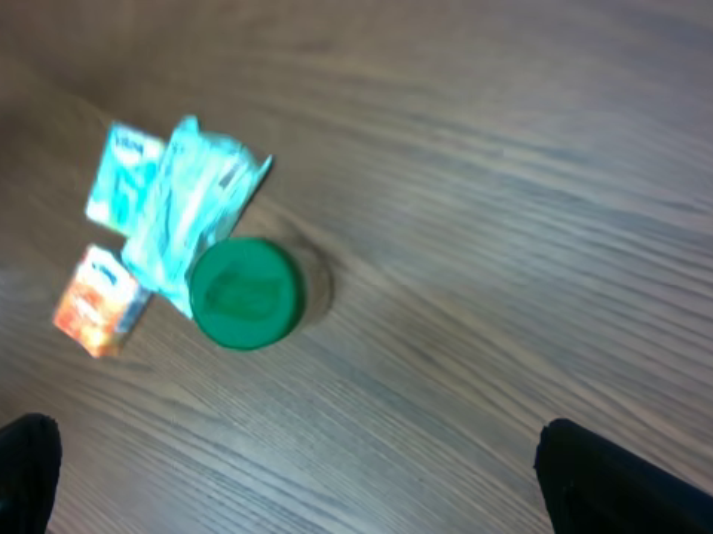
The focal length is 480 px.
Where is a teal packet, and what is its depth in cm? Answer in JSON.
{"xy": [132, 150], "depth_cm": 35.5}
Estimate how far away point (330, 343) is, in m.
0.344
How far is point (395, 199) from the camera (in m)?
0.329
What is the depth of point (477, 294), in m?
0.315
